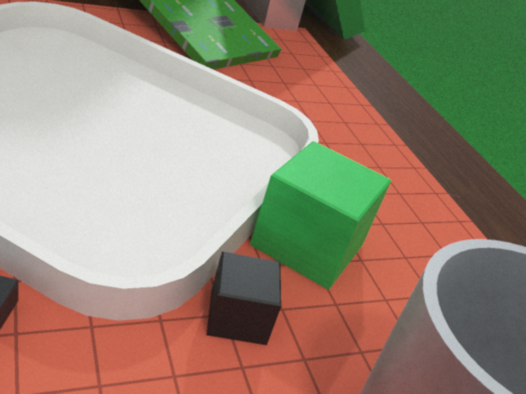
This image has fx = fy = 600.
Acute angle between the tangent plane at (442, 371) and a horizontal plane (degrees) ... 90
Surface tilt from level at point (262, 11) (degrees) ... 90
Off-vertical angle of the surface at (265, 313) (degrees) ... 0
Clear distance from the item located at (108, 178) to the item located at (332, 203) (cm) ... 0.4
